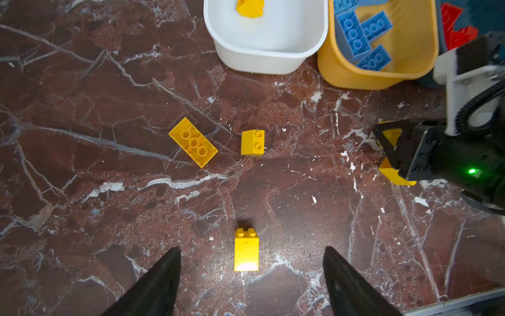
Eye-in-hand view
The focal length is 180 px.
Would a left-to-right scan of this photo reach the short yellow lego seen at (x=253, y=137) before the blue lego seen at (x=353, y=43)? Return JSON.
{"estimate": "yes"}
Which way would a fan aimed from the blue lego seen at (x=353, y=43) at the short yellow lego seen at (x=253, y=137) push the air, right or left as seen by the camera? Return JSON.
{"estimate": "left"}
